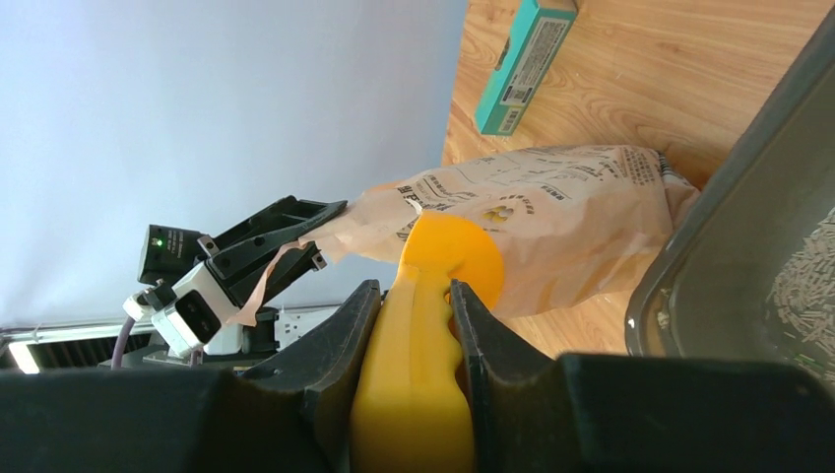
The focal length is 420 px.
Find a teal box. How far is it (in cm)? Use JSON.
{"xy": [544, 20], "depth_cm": 45.3}
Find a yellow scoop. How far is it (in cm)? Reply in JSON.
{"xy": [410, 413], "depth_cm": 7.6}
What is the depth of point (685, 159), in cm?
33.5
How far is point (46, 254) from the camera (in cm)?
84.5
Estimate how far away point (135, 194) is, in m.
0.820
